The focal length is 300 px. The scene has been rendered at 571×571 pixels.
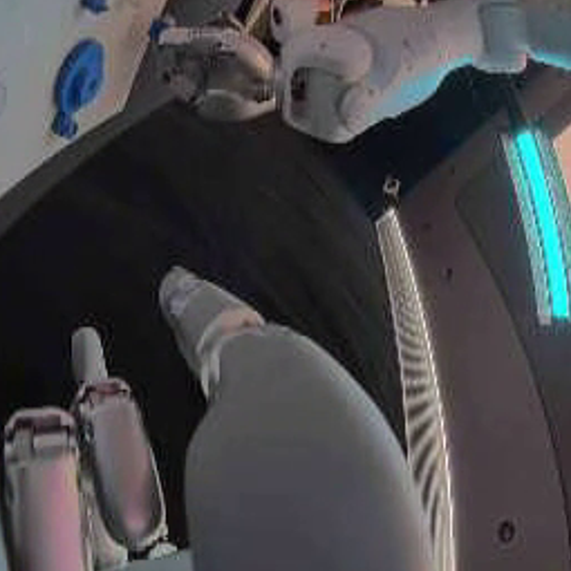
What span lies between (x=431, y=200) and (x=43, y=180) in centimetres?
274.8

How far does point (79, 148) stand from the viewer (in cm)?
33.9

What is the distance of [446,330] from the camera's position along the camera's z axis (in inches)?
69.46

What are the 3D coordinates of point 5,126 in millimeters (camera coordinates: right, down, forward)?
(-196, -116, 158)

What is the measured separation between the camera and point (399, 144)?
2631 millimetres

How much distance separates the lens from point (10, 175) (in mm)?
194

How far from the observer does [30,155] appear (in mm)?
212

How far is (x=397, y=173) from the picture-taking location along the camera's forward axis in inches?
108.50

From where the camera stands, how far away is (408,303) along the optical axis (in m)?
2.089

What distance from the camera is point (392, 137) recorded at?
2603mm

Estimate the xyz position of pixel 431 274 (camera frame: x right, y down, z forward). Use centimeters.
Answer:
(101.5, -10.1, 209.3)

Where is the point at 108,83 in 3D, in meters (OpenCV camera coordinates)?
(-0.184, -0.203, 0.296)

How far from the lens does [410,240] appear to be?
2429 millimetres
